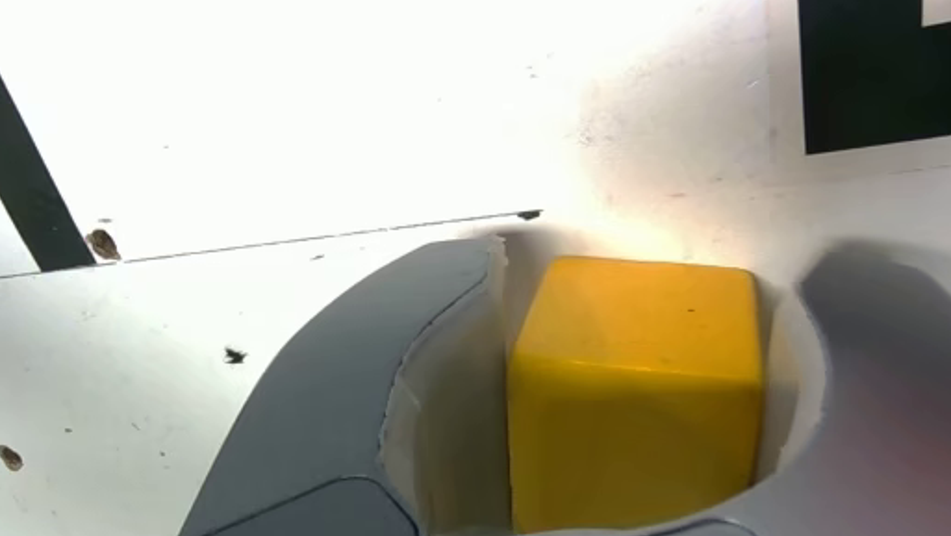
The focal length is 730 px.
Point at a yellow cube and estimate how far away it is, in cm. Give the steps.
Pixel: (636, 362)
Edge pixels: (508, 395), (760, 395)
Span in pixels = 760 - 508 = 252 px
Real span ≈ 4.0 cm
Distance = focal length * real span / span in pixels = 730 * 4.0 / 252 = 11.6 cm
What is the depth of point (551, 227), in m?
0.15
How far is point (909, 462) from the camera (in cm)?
6.8
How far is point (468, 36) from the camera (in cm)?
13.4
